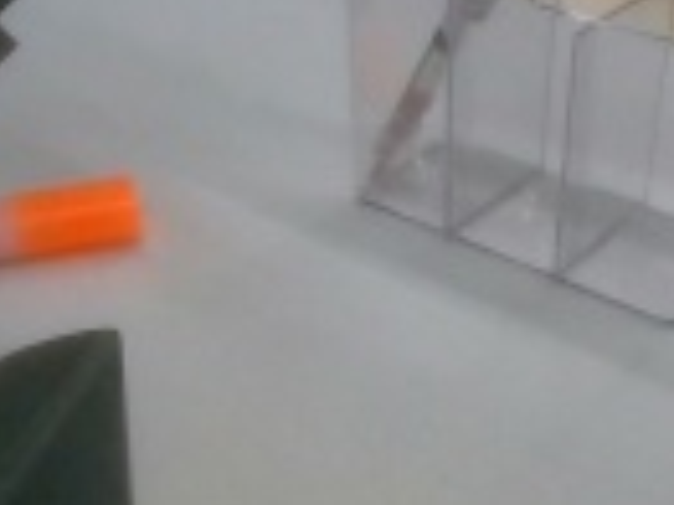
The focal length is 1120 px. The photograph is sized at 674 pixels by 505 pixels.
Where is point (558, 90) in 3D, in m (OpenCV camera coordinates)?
(0.062, -0.045, 0.314)

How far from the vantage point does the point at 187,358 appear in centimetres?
32.0

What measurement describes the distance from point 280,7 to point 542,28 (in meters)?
0.252

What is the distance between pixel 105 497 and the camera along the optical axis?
8.7 cm

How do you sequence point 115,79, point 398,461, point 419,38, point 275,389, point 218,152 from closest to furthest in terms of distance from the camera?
point 398,461
point 275,389
point 419,38
point 218,152
point 115,79

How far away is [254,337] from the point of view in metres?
0.326

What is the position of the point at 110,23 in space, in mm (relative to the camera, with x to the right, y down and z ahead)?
(-103, -105, 528)

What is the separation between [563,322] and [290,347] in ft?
0.265

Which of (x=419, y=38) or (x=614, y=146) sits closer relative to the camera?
(x=614, y=146)

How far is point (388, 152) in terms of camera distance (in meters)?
0.371

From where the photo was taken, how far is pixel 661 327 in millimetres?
326

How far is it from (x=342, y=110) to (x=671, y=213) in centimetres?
17.4

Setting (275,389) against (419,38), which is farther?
(419,38)

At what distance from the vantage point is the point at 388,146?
1.211 feet

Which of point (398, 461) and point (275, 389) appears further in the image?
point (275, 389)

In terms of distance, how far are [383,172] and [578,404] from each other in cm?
11.6

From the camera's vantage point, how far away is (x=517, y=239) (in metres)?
0.351

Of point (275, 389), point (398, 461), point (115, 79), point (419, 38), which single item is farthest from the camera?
point (115, 79)

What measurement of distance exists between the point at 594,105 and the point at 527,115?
23 millimetres

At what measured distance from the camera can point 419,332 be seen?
1.069ft

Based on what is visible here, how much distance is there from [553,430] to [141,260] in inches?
5.78

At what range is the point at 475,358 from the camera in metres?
0.316

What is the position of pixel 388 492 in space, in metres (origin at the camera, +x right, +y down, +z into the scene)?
(0.013, 0.059, 0.273)
